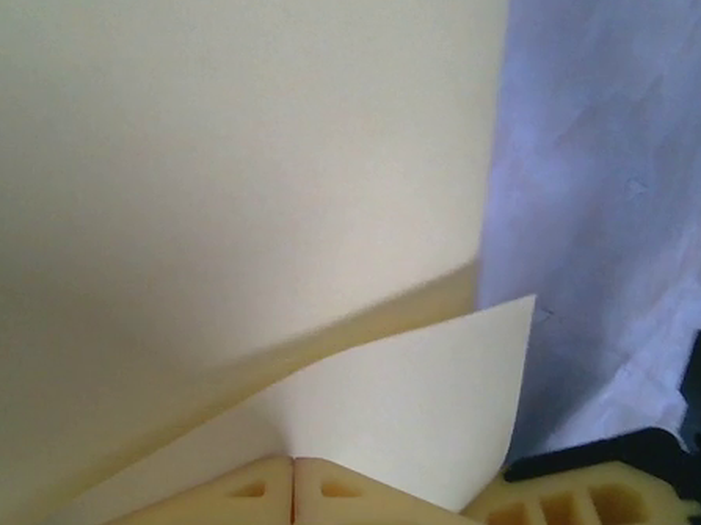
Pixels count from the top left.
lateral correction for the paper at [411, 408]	right
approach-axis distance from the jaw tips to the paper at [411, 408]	0.026m
